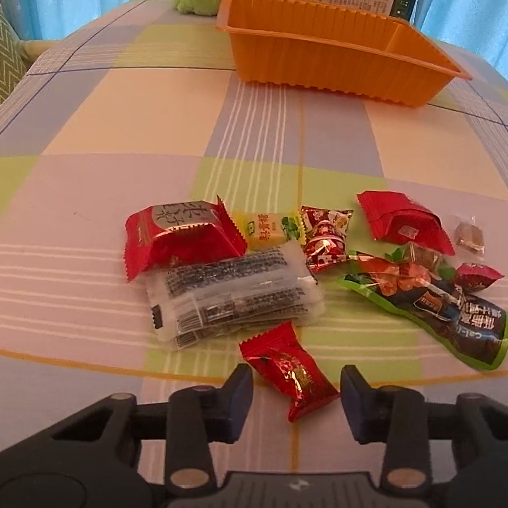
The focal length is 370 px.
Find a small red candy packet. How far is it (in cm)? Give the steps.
Location: (290, 373)
Opposite edges: (262, 333), (315, 410)
Apparent size = √((315 - 262)² + (410 - 333)²) = 93 px
True size ≈ 4.4 cm
Distance from the camera = focal length × true size / apparent size = 370 × 4.4 / 93 = 17.5 cm
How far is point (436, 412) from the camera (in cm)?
9.2
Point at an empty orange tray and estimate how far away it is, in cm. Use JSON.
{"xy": [333, 52], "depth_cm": 30.1}
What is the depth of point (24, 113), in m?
0.271
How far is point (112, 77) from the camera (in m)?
0.322
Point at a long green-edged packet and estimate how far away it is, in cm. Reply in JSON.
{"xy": [451, 316], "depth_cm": 19.9}
